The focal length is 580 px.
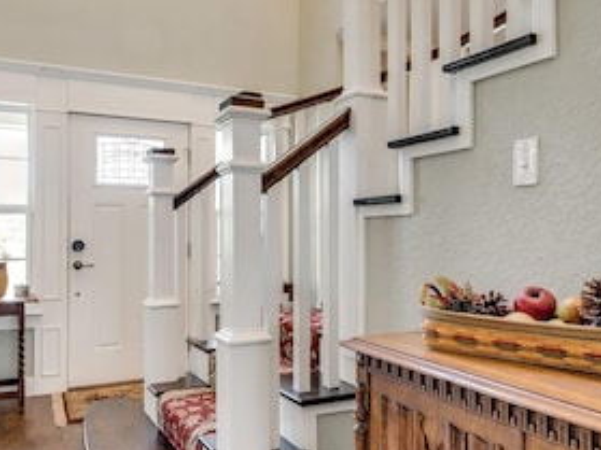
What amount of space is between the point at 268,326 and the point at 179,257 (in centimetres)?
111

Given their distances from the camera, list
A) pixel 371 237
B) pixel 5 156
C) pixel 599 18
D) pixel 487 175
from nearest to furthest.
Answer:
pixel 599 18 → pixel 487 175 → pixel 371 237 → pixel 5 156

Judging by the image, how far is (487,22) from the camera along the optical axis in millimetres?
1623

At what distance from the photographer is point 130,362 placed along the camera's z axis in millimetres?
4203

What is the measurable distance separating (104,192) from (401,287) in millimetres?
2885

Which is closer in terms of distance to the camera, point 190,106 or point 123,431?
point 123,431

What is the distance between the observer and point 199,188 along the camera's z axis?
2751 mm

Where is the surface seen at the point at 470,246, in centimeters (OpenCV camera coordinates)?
(48, 6, 164)

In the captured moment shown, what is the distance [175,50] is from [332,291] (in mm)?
3058

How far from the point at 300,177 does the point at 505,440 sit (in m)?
1.28

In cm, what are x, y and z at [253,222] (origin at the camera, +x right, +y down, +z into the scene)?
(-16, -1, 189)

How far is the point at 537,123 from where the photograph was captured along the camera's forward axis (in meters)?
1.47

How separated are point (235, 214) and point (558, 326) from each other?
1.12 meters

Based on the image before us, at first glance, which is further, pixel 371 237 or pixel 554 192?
pixel 371 237

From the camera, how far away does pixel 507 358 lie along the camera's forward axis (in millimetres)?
1055

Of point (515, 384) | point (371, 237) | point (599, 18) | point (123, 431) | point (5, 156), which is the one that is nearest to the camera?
point (515, 384)

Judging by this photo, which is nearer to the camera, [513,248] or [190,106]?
[513,248]

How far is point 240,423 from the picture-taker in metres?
1.82

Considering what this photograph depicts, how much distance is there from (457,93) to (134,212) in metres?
3.10

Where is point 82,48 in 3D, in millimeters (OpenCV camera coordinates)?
(-1549, -1252, 4057)

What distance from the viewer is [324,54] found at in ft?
15.0

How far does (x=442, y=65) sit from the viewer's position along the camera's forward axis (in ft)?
5.59

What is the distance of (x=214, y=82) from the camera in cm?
453
